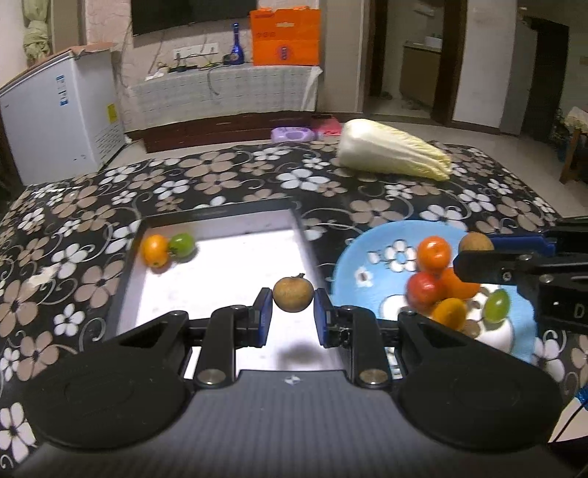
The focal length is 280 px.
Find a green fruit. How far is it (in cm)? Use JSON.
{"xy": [182, 244], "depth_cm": 27.5}
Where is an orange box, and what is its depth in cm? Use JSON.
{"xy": [284, 37], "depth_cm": 135.2}
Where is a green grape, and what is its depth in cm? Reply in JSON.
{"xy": [497, 304], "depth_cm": 19.8}
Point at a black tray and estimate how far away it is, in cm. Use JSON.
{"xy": [127, 265], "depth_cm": 22.7}
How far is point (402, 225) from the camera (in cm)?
28.5
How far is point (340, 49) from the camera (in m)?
1.756
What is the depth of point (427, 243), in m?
0.254
